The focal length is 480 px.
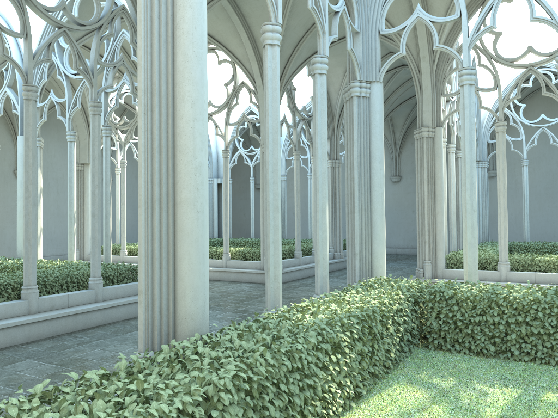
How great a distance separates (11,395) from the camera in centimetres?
508

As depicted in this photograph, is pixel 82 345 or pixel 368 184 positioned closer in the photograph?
pixel 82 345

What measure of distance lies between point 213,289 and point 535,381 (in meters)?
8.88

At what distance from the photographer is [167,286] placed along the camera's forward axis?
385 cm

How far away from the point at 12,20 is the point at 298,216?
10.0m

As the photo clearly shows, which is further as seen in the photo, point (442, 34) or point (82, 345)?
point (442, 34)

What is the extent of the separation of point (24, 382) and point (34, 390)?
349cm

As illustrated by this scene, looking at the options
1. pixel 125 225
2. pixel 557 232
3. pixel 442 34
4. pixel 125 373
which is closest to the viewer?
pixel 125 373

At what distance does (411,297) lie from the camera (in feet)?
21.0

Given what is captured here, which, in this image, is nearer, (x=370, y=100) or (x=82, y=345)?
(x=82, y=345)

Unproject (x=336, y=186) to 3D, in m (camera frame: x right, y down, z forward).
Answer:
(2.16, -0.83, 18.15)

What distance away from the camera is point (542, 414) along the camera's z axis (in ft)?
14.1

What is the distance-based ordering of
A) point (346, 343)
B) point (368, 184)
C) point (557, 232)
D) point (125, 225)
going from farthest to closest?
1. point (557, 232)
2. point (125, 225)
3. point (368, 184)
4. point (346, 343)

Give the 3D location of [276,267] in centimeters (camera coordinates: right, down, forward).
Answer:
(-3, 66, 544)

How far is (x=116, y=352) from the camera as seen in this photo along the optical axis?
674cm

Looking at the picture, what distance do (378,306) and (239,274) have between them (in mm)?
9454

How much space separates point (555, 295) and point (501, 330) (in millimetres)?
753

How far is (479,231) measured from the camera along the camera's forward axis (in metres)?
18.7

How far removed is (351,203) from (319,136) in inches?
69.2

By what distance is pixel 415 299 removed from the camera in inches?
259

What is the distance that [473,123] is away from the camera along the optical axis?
23.6ft

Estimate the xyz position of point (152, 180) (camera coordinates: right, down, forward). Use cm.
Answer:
(-100, -22, 383)

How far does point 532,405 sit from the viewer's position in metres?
4.51
